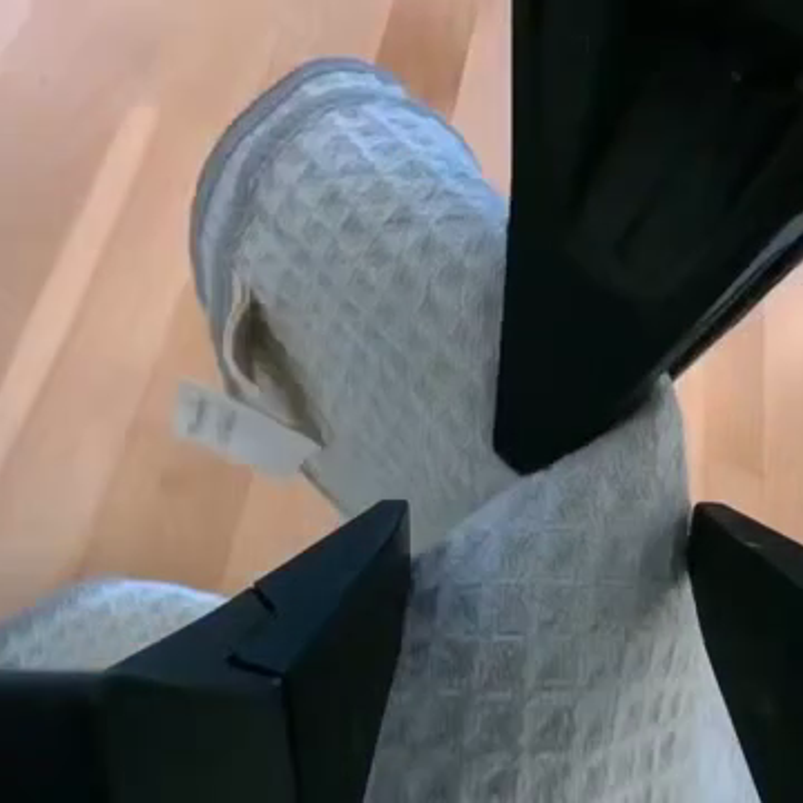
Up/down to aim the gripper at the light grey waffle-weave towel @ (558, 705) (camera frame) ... down
